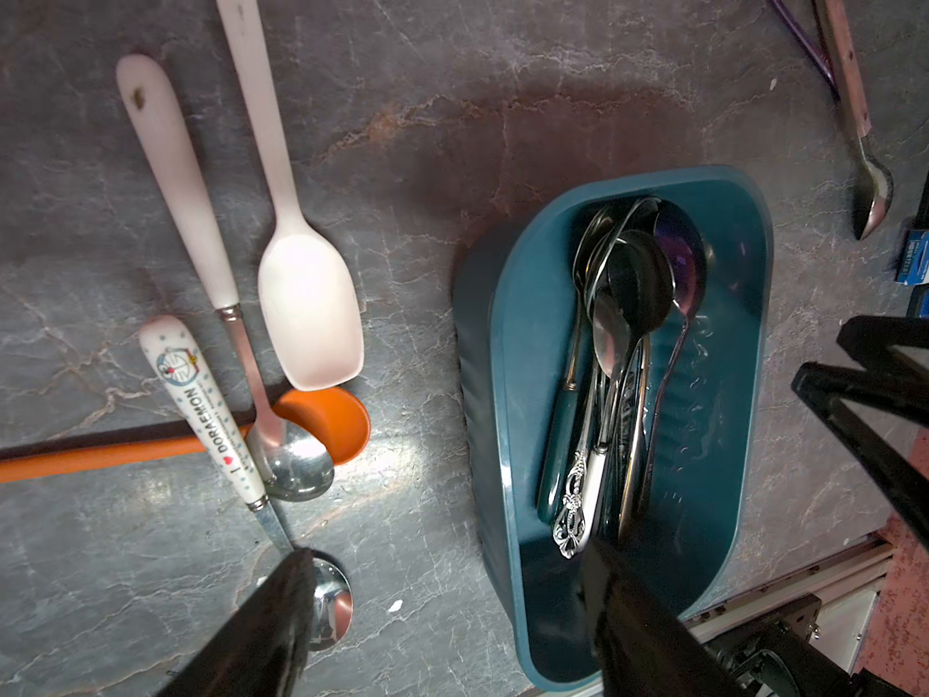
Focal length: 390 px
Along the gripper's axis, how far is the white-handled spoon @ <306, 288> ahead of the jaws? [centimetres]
9.5 centimetres along the approach axis.

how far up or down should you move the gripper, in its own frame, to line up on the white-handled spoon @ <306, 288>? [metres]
Move the gripper 0.034 metres up.

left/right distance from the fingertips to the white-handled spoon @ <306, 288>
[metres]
It comes to 0.061 metres to the left.

